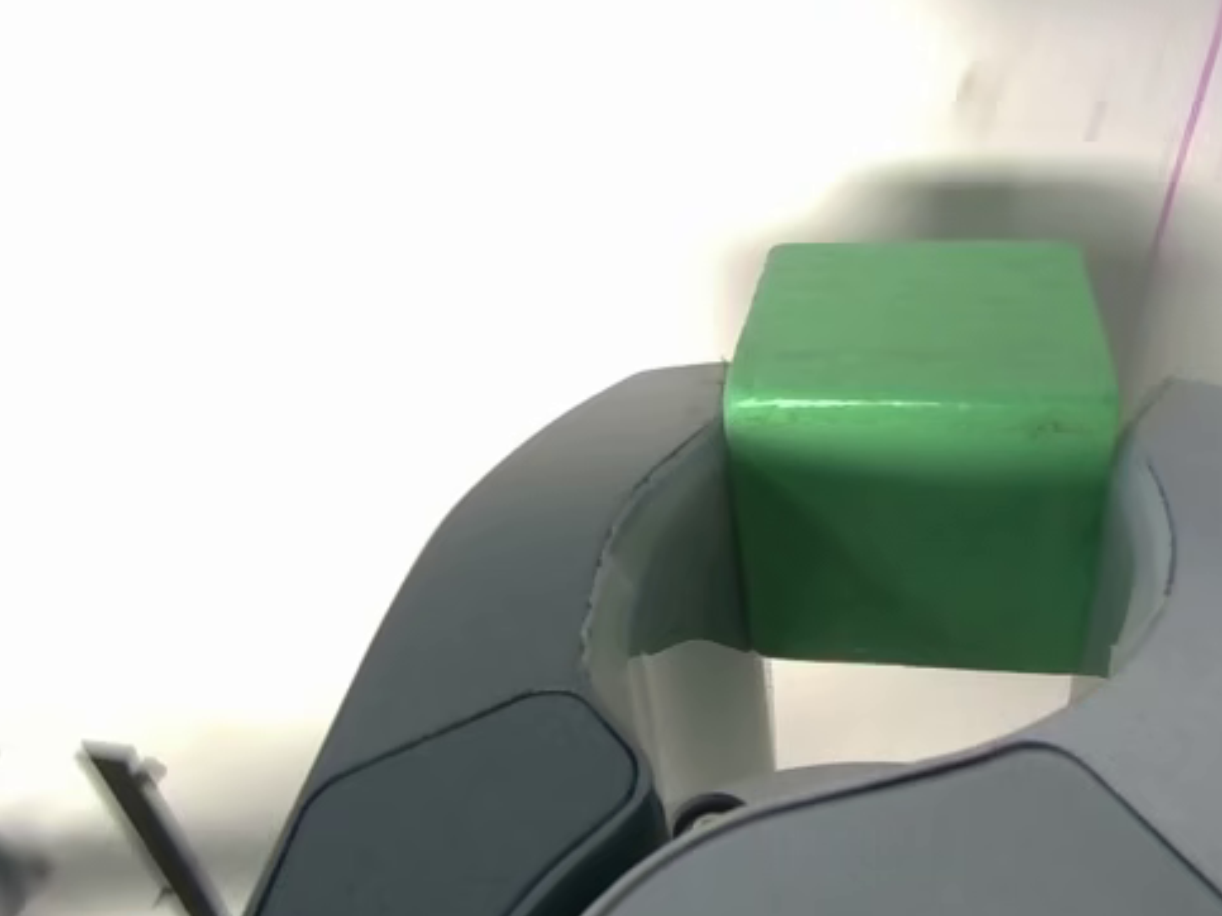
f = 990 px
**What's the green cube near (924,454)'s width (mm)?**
38 millimetres

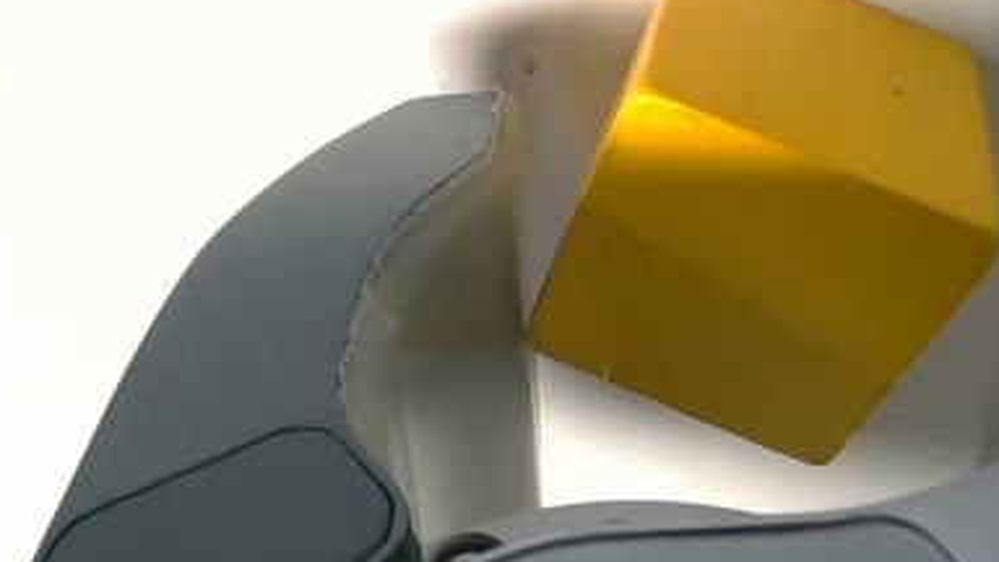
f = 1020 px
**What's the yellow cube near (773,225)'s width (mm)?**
39 millimetres

